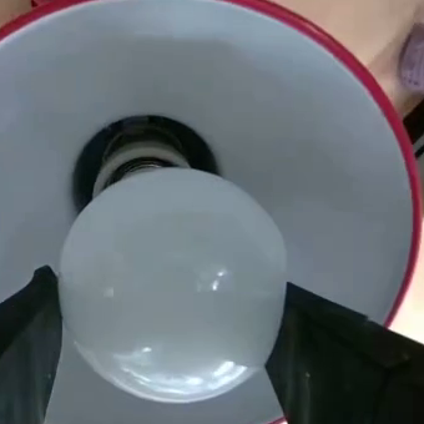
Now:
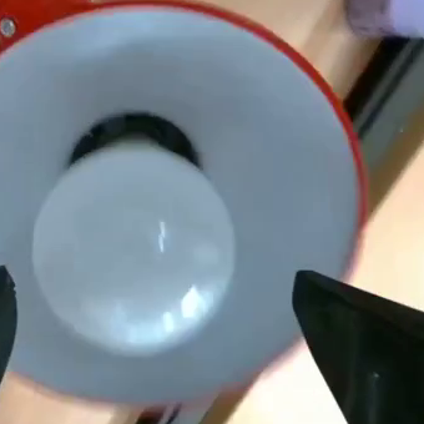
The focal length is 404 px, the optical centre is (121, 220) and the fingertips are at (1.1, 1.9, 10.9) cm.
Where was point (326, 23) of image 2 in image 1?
[376, 66]
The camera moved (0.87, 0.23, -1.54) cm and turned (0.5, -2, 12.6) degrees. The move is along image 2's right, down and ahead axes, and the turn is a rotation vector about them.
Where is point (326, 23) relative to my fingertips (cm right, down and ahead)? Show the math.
Same point in image 1: (376, 66)
Lens distortion: small
Without the rotation = (376, 66) rotated by (-0.5, 2, -12.6) degrees = (355, 12)
Shift in x = 355 - 326 = 29 px
Pixels from centre = 355 - 121 = 234 px
Depth = (focal length * move right - pixels from centre * move ahead) / shift = (404 * 0.87 - 234 * (-1.54)) / 29 = (351.48 - (-360.36)) / 29 = 711.84 / 29 = 24.5 cm
Right of the camera: about 12.6 cm
Down from the camera: about -12.2 cm
Offset = (right, down, depth) - fingertips = (12.6, -12.2, 24.5) - (1.1, 1.9, 10.9) = (11.5, -14.1, 13.6) cm
Between the fingers? no
